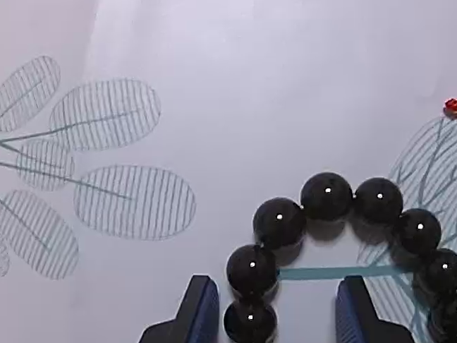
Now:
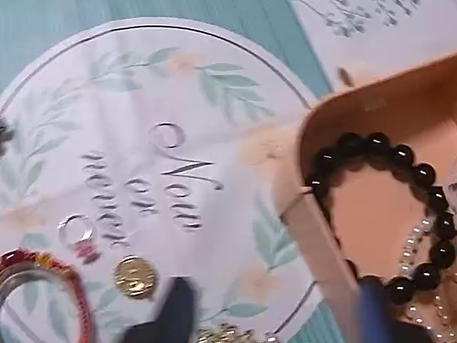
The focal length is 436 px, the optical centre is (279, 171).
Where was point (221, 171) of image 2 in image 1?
out of view
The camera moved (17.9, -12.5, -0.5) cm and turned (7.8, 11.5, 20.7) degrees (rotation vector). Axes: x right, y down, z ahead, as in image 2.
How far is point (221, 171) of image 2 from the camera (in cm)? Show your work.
In image 1: out of view, so can't triangulate
Depth by eye ~ 21.9 cm
